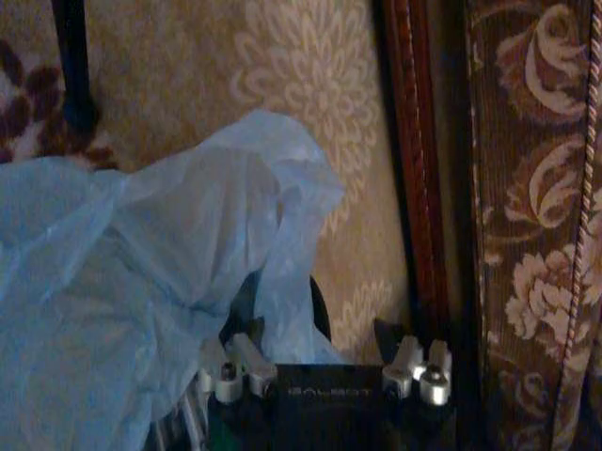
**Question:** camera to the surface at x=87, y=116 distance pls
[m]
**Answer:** 0.357 metres

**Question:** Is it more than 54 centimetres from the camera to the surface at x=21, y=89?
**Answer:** Nope

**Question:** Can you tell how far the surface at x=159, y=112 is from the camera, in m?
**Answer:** 0.429 metres

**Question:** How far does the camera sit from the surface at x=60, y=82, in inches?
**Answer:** 13.7 inches

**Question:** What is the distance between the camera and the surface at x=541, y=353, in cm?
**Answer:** 69.2 centimetres

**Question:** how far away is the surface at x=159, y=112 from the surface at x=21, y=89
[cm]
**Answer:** 14.3 centimetres

